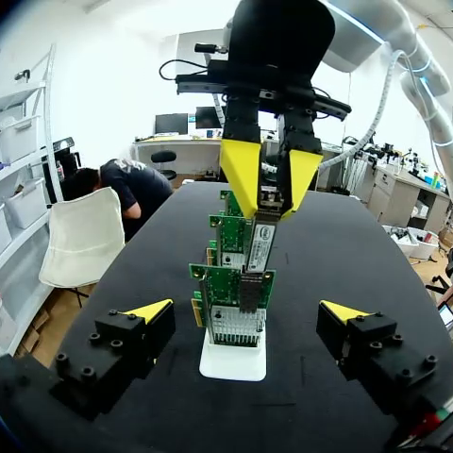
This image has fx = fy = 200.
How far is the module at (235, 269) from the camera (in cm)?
15.0
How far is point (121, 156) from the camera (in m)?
2.088
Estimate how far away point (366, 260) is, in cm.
38.9
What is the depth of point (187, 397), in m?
0.161
